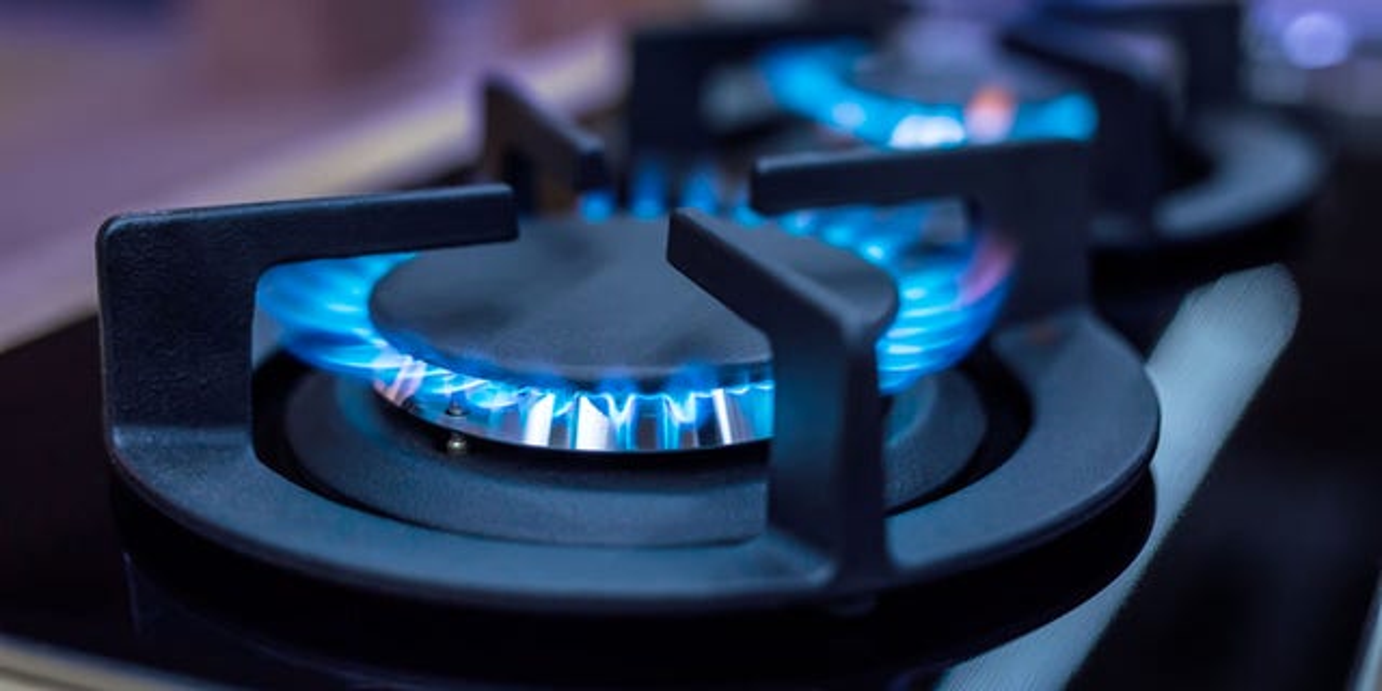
Q1. In the real world which is larger: the cast iron pan support at (x=815, y=402) or the round burner cap at (x=590, y=340)?
a) the round burner cap
b) the cast iron pan support
A1. b

Q2. How far from the camera would you say the round burner cap at (x=590, y=340) is?
a) 10in
b) 19in
A2. b

Q3. Along its longest axis, how long is the gas burner at (x=532, y=320)?
a) 4in
b) 8in
A3. b

